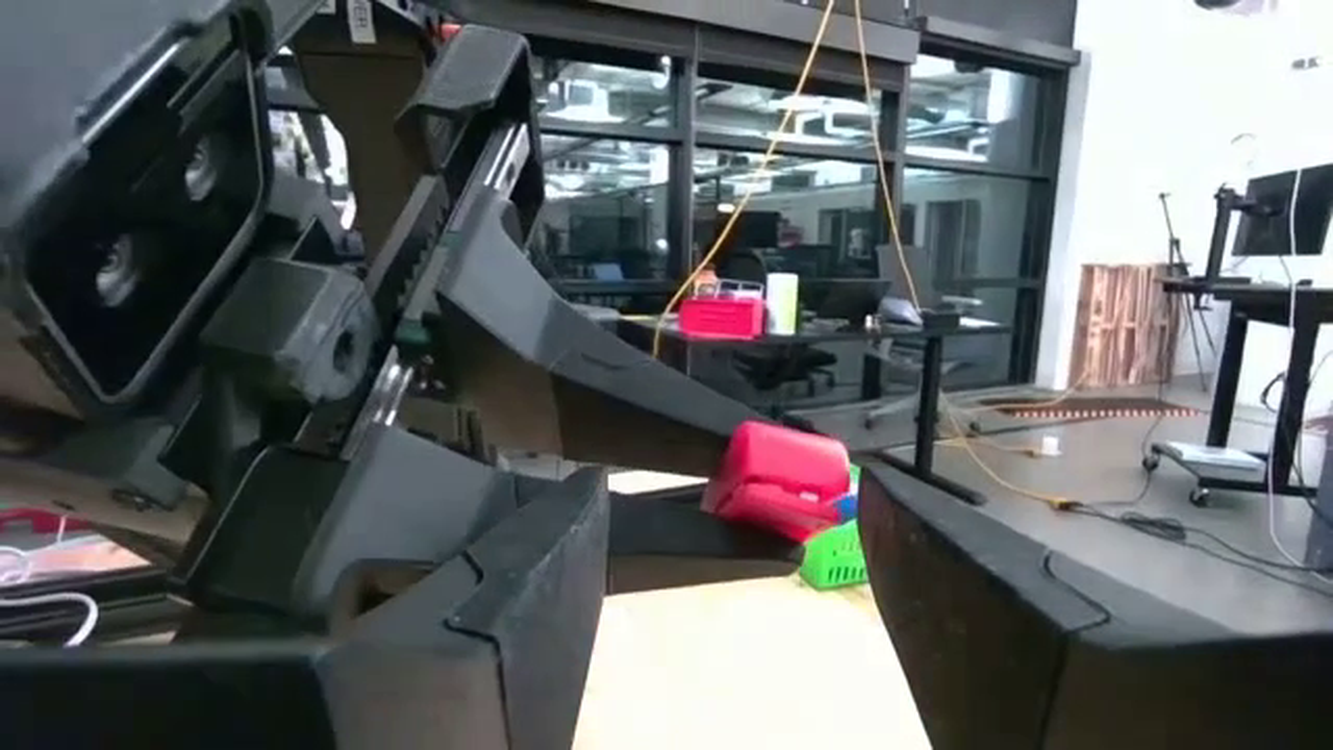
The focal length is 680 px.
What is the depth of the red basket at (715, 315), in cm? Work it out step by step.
Real size: about 33.4 cm
Edge pixels: (680, 318), (763, 318)
Apparent size = 763 - 680 = 83 px
Distance from the camera = focal length * real size / apparent size = 680 * 33.4 / 83 = 273.6 cm
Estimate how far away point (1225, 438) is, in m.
3.311
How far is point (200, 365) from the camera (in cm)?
11.0
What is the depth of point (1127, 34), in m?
4.580
